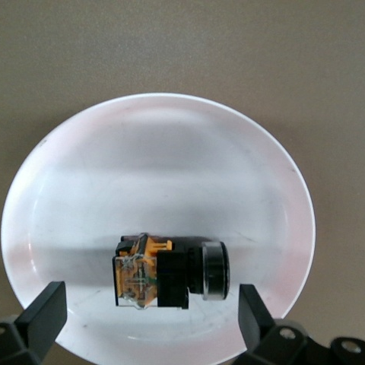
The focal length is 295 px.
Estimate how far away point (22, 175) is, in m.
0.155
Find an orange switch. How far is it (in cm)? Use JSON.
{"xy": [168, 272], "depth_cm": 16.7}
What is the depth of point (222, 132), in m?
0.168
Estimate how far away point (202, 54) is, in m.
0.162
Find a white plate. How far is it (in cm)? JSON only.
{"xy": [157, 152], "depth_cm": 17.3}
